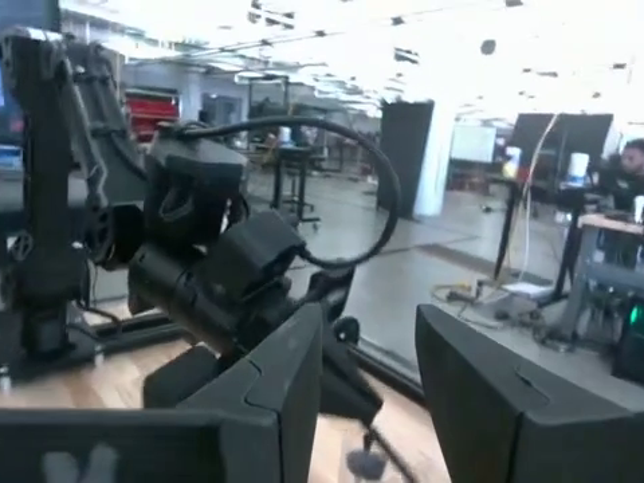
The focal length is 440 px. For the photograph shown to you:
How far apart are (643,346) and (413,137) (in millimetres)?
3672

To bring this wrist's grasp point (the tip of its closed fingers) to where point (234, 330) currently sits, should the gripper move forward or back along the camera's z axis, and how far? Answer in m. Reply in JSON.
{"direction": "forward", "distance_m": 0.151}

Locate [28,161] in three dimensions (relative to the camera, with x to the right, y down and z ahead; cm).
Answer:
(-32.2, -8.8, 48.0)

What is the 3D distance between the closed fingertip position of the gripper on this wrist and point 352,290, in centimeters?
327.4

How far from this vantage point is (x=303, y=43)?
5.330m

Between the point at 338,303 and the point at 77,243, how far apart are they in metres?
0.384

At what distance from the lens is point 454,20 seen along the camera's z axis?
15.736 feet

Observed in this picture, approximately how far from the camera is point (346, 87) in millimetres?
5486

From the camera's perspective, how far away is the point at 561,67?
414.9 cm

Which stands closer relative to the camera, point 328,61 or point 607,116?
point 607,116

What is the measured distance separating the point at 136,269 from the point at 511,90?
5034 mm

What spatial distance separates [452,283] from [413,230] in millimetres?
1706

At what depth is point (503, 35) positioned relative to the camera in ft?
14.906

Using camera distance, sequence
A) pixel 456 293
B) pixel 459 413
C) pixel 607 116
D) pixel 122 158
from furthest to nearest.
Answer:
pixel 456 293 → pixel 607 116 → pixel 122 158 → pixel 459 413

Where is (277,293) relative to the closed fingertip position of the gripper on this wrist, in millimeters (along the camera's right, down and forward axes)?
(-40, 13, 166)

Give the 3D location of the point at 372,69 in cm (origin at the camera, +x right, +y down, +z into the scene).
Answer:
(62.8, -214.0, 541.4)

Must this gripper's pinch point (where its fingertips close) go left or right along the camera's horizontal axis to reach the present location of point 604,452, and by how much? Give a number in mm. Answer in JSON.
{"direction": "right", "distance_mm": 17}

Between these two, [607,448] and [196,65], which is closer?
[607,448]

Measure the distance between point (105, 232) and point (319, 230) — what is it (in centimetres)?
453.9

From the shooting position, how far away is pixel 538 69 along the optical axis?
427.9 cm

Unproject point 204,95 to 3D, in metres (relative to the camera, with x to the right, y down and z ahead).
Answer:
(-1.400, -1.739, 5.231)

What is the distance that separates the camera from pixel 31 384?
1.791 feet

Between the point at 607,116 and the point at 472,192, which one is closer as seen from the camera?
the point at 607,116

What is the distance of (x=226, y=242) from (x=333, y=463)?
1.048 feet

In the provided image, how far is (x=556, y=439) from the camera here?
51mm

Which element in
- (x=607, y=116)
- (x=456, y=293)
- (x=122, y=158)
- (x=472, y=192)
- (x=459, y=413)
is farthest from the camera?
(x=472, y=192)

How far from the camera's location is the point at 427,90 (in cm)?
519.4
